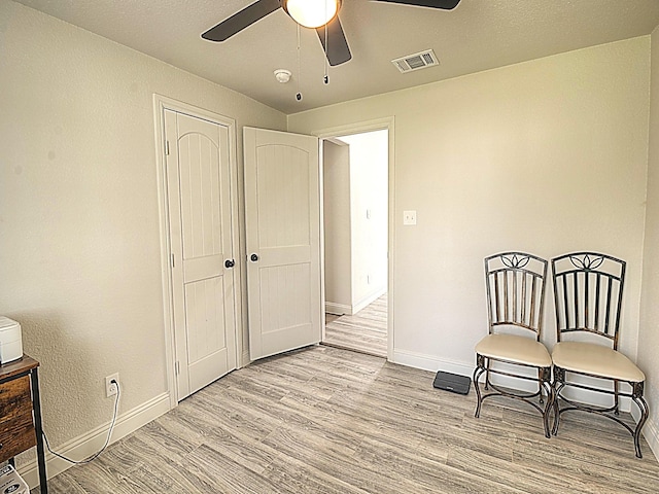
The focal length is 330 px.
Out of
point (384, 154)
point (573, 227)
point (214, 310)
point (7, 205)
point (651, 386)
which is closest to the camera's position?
point (7, 205)

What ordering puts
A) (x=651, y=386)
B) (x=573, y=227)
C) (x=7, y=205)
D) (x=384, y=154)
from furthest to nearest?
(x=384, y=154) → (x=573, y=227) → (x=651, y=386) → (x=7, y=205)

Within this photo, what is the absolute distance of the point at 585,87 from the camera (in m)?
2.22

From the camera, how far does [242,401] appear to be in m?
2.47

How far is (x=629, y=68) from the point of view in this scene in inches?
82.7

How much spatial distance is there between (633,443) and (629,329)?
67 centimetres

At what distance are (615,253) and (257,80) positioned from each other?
9.30 feet

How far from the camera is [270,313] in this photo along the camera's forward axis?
10.4 feet

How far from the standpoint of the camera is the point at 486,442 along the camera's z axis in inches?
78.7

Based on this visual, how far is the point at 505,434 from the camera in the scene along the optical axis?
206 cm

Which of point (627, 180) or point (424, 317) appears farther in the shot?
point (424, 317)

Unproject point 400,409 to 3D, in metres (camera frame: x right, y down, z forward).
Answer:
(0.50, 1.14, 2.35)

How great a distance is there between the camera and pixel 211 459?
6.21 feet

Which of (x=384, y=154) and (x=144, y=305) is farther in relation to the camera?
(x=384, y=154)

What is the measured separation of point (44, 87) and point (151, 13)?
0.68 m

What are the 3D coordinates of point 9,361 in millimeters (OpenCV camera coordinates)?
(-1368, 491, 1432)

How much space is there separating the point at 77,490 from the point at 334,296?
3348 mm

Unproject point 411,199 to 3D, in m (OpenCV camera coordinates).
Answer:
(0.71, -0.41, 2.90)

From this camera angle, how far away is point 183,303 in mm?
2482

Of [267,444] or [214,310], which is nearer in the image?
[267,444]

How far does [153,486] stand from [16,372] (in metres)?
0.88

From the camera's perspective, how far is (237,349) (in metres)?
3.00

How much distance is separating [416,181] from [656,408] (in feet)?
6.80
